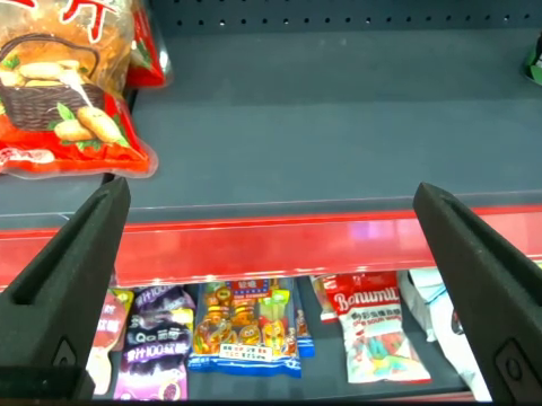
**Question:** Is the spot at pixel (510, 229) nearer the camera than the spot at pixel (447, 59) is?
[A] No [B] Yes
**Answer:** B

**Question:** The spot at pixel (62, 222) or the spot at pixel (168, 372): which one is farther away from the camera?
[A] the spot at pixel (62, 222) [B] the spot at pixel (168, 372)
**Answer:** B

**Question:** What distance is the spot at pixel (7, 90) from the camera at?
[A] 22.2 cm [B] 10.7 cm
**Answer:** A

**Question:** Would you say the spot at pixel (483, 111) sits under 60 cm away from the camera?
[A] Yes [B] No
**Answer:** A

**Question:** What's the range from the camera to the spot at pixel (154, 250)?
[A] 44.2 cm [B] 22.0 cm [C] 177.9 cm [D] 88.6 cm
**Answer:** B

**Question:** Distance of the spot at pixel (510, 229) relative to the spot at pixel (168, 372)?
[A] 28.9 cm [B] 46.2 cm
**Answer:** B

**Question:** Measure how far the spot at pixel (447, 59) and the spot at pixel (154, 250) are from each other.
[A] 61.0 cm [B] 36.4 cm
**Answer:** B

